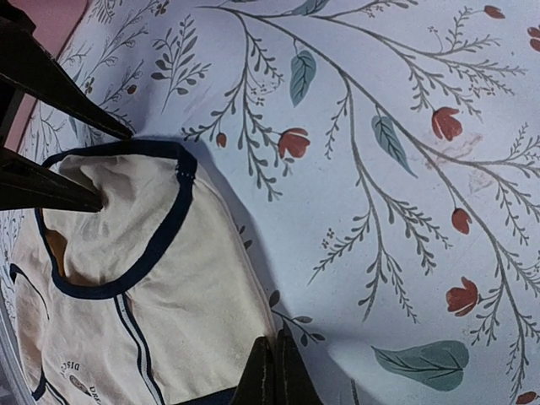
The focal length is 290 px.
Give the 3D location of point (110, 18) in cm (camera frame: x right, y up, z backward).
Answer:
(-12.4, 14.1, -16.7)

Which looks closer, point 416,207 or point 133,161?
point 416,207

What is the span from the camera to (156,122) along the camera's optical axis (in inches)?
5.08

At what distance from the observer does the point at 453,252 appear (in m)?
0.076

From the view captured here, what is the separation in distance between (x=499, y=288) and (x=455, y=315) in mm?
17

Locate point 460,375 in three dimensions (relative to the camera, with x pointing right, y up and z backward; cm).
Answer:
(6.3, -5.8, -7.0)

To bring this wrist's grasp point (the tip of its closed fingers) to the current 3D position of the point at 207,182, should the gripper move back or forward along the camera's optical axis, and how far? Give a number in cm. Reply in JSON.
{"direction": "forward", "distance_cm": 1.8}

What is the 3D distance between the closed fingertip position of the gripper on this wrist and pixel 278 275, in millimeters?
27

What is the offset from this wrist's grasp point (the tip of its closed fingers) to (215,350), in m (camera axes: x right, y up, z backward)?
(-0.024, -0.008, -0.010)

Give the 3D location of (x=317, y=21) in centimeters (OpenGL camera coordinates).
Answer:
(1.9, 7.2, -9.9)

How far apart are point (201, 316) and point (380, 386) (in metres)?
0.073

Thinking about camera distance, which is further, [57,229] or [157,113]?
[57,229]

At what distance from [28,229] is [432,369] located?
0.298m

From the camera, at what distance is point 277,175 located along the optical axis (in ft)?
0.333

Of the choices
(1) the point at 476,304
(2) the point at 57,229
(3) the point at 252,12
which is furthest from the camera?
(2) the point at 57,229

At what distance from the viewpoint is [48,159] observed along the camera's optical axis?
0.177 metres

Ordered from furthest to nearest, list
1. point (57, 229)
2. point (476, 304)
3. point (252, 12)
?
point (57, 229) → point (252, 12) → point (476, 304)

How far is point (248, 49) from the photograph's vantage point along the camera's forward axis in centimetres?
11.1

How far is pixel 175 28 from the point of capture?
13.2 cm

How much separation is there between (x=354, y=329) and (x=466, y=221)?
1.97 inches

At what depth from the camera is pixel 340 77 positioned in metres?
0.094

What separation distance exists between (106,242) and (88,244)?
1.5cm

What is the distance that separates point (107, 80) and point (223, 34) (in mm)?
91

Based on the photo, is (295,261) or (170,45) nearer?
(295,261)

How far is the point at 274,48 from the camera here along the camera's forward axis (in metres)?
0.106

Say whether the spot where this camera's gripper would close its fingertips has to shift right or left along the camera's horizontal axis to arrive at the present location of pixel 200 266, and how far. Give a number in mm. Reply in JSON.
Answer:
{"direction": "left", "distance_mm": 29}

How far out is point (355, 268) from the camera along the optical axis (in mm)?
88
